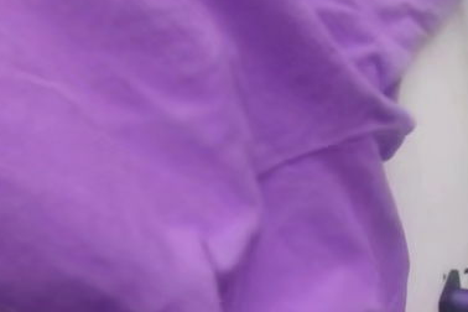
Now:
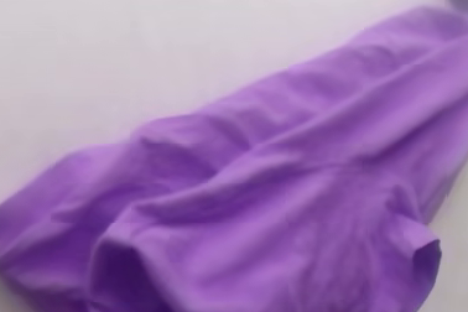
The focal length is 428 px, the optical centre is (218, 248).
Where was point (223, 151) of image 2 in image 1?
out of view
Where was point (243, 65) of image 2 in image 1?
out of view
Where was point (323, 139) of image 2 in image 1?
out of view
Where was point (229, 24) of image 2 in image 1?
out of view
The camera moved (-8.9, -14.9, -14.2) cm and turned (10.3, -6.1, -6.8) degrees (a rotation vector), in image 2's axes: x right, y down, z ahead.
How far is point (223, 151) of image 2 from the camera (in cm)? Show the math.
Same point in image 1: out of view, so can't triangulate
Depth ≈ 16.6 cm
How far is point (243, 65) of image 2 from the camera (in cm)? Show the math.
Same point in image 1: out of view, so can't triangulate
Depth ≈ 22.3 cm
